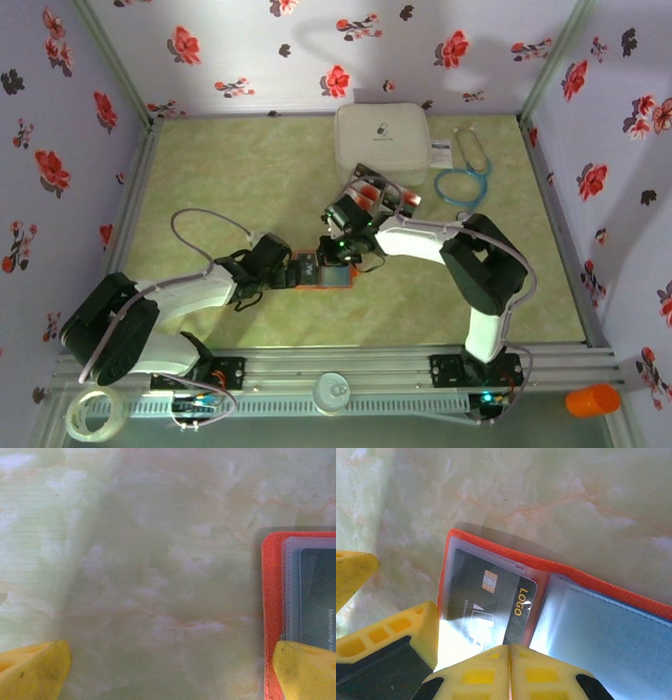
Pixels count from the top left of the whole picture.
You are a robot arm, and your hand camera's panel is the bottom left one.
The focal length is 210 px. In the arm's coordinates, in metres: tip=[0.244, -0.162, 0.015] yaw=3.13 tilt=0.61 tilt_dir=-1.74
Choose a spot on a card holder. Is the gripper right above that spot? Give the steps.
Card holder: pixel (271, 605)
Going straight down, the gripper lands at: (169, 636)
Error right in the picture ~ 0.050 m
Error up in the picture ~ 0.016 m
Picture right, in the arm's axes = (cos(yaw), sin(yaw)) = (cos(3.13), sin(3.13)) = (-1.000, 0.012)
Picture up, in the arm's axes = (-sin(yaw), cos(yaw)) = (-0.012, -1.000)
Move = error right * picture right + error up * picture up = 0.050 * (-1.000, 0.012) + 0.016 * (-0.012, -1.000) = (-0.050, -0.015) m
Goal = tip + move = (0.244, -0.162) + (-0.050, -0.015) = (0.194, -0.177) m
Distance to move = sqrt((-0.050)**2 + (-0.015)**2) = 0.052 m
Lined up (within 0.02 m)? 0.052 >= 0.02, so no
